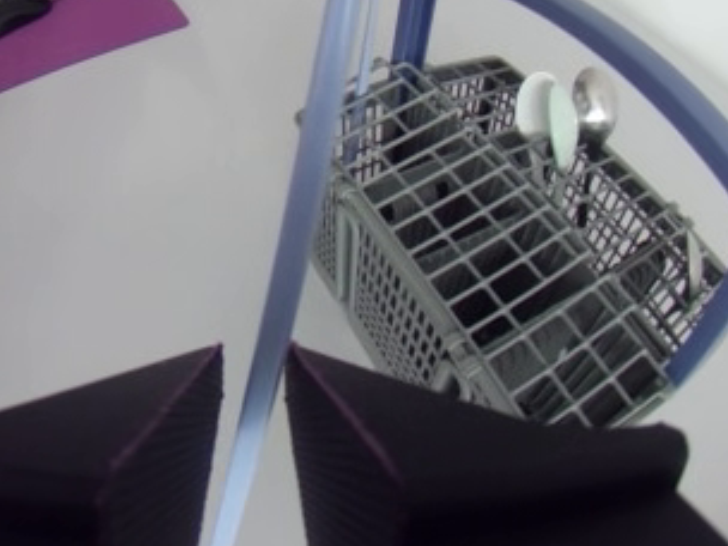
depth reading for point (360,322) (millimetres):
322
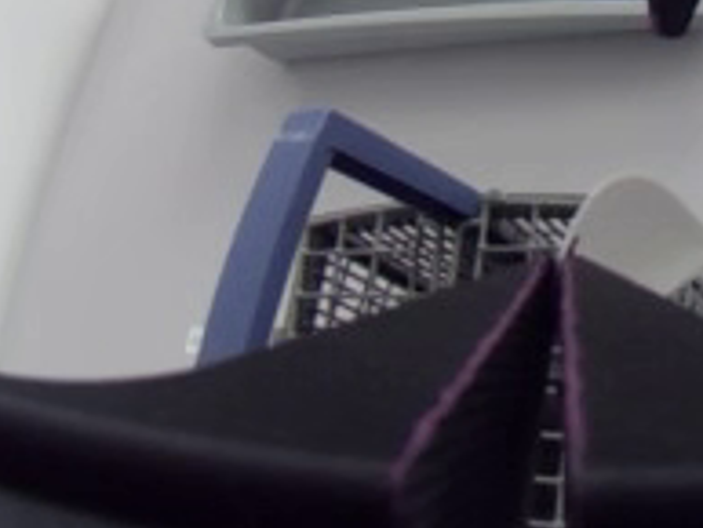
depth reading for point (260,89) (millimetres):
590
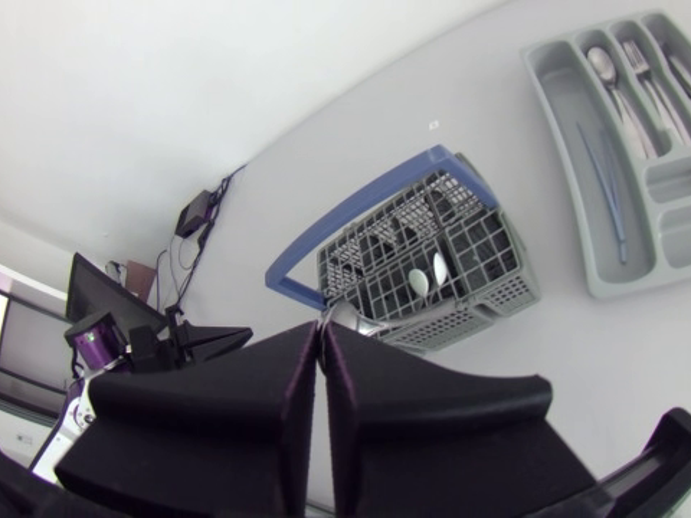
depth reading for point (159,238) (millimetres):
1639
